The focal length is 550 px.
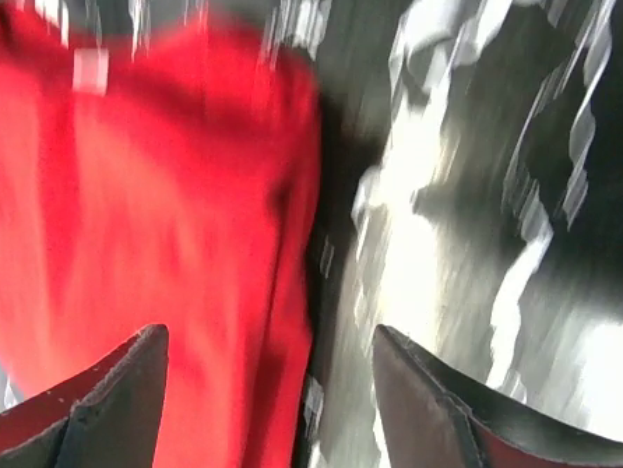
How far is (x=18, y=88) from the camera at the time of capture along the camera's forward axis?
0.755 ft

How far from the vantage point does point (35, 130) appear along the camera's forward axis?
9.02 inches

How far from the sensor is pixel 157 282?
8.48 inches

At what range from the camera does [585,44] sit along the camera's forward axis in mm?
142

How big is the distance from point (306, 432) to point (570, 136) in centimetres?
16.2

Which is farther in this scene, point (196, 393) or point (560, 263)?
point (196, 393)

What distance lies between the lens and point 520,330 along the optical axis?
0.17 m

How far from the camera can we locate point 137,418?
110mm

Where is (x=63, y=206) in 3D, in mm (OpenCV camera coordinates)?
(-111, -13, 238)

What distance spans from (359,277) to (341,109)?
0.195 ft

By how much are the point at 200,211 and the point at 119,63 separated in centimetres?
8.0

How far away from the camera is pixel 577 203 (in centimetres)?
15.3

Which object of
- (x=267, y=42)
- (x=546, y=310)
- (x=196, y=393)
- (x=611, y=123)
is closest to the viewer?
(x=611, y=123)

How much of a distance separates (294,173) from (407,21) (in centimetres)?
5.5

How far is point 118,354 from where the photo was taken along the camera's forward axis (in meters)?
0.11

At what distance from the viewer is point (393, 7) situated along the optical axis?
0.545 ft

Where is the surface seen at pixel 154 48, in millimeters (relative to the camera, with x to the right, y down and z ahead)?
(-60, -71, 208)

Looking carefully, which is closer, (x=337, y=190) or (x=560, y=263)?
(x=560, y=263)

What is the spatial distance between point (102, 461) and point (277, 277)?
103 millimetres

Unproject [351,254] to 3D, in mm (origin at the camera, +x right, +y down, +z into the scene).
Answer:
(14, 8, 200)

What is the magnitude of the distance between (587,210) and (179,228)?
0.13 m

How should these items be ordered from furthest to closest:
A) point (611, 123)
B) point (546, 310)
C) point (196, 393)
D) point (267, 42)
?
point (196, 393), point (267, 42), point (546, 310), point (611, 123)

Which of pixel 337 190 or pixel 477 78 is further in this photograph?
pixel 337 190
